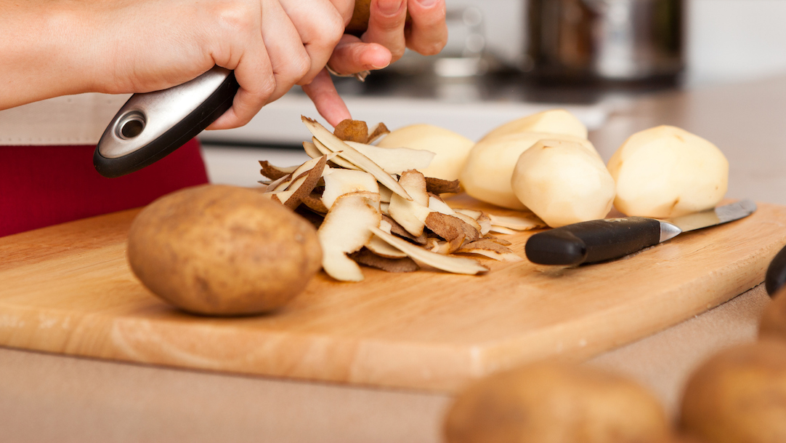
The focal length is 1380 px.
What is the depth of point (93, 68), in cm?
67.2
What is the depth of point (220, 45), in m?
0.67
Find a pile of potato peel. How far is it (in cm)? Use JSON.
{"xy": [382, 208], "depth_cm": 68.7}
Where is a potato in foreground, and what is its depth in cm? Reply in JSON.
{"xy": [223, 250], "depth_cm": 54.0}
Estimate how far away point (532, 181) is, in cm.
71.3
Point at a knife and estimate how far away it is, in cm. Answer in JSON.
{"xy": [621, 236], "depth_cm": 65.5}
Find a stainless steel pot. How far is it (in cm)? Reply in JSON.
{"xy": [605, 30], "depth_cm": 172.8}
